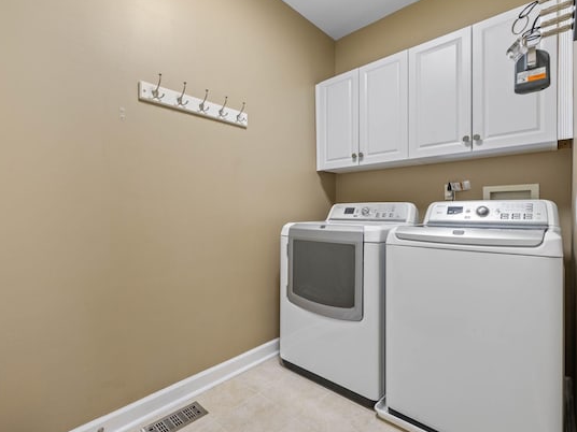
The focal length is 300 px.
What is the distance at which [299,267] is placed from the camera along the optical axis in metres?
1.98

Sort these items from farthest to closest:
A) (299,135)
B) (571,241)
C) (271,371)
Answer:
1. (299,135)
2. (271,371)
3. (571,241)

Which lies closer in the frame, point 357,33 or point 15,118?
point 15,118

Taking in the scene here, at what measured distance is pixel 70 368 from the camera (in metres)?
1.40

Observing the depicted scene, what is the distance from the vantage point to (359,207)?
2265mm

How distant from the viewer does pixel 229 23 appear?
201 centimetres

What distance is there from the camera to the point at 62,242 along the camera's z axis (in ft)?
4.51

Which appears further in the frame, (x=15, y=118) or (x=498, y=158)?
(x=498, y=158)

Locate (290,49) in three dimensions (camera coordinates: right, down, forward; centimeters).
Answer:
(2, -131, 240)

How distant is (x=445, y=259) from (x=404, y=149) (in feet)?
3.19

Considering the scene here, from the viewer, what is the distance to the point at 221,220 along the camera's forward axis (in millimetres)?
1955

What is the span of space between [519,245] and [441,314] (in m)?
0.44

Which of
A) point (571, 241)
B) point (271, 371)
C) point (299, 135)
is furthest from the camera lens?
point (299, 135)

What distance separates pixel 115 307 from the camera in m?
1.52

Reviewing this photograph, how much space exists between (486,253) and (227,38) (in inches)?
76.6

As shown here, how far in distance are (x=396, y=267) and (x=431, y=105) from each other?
1.13 m

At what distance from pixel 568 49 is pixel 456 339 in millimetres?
1488

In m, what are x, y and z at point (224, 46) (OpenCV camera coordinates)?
(-0.41, -1.09, 1.98)

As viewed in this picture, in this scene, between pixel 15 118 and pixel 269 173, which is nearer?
pixel 15 118

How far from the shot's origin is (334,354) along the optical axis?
1.76 metres

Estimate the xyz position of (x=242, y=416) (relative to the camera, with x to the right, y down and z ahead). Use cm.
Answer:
(-24, 105, 161)

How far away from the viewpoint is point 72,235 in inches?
55.1

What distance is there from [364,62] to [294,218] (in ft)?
4.83
